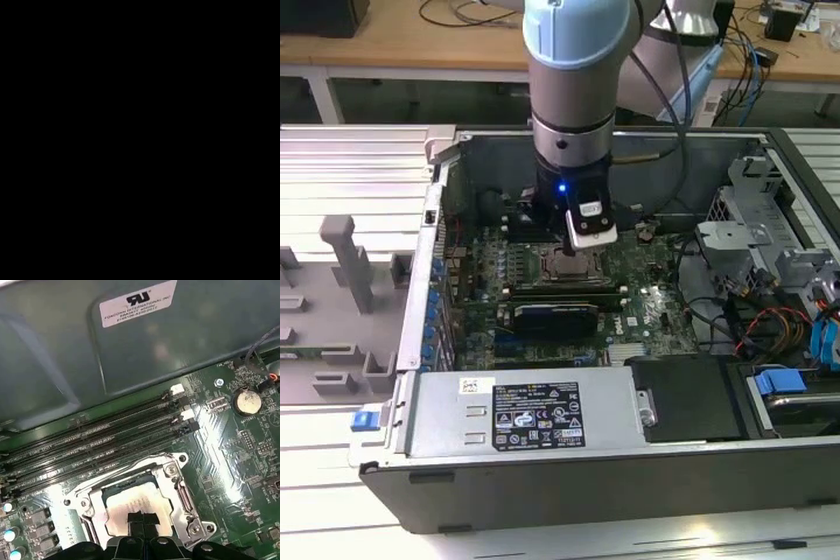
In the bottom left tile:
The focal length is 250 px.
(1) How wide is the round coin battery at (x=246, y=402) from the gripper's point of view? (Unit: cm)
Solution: 2.3
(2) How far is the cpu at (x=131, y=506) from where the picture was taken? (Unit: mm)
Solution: 186
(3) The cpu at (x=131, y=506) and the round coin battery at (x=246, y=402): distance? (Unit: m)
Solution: 0.122
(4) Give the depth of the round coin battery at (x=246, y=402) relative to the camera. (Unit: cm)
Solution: 20.1
